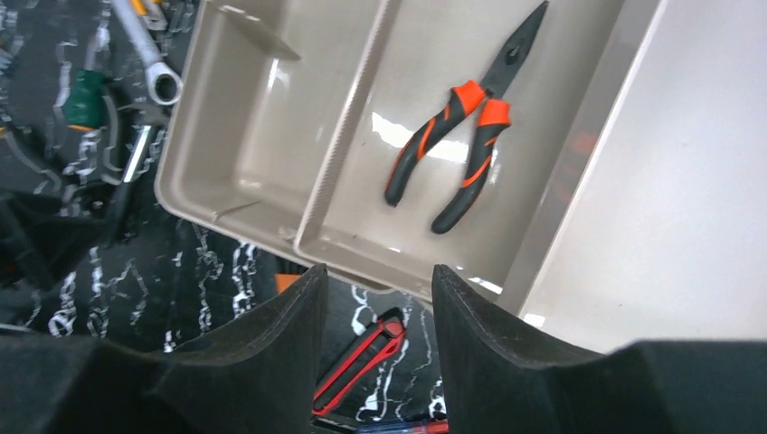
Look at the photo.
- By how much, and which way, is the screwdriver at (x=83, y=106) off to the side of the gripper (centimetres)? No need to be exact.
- Should be 29cm to the left.
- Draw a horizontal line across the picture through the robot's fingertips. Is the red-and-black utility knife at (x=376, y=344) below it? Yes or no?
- Yes.
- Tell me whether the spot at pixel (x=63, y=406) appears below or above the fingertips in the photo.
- The spot at pixel (x=63, y=406) appears below the fingertips in the photo.
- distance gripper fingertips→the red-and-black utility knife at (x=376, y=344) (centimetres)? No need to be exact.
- Looks like 28cm.
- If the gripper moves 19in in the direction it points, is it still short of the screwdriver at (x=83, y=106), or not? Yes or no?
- No.
